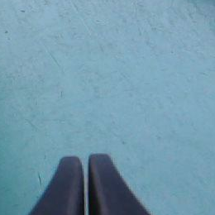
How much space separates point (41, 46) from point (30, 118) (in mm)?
72

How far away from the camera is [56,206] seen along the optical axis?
8.9 cm

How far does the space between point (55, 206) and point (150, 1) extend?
31.4cm

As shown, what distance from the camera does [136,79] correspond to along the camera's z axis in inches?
12.80

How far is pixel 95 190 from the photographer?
96 millimetres

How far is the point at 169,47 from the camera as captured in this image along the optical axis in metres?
0.34

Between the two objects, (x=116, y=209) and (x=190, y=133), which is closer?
(x=116, y=209)

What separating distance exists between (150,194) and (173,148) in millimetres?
38

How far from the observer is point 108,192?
0.09 meters

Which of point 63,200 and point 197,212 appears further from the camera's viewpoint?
point 197,212

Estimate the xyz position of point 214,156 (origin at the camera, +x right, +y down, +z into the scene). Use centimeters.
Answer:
(7.3, 3.3, 29.0)

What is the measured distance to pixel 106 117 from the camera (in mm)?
305

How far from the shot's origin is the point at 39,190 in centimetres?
27.4

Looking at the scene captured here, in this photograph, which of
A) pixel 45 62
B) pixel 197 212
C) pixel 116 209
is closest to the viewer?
pixel 116 209

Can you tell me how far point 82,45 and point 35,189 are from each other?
13.2cm

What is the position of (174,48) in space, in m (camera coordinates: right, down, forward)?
(0.056, -0.050, 0.344)

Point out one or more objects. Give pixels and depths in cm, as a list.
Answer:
- teal-green cover (27, 49): 34.1 cm

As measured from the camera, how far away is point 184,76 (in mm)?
328
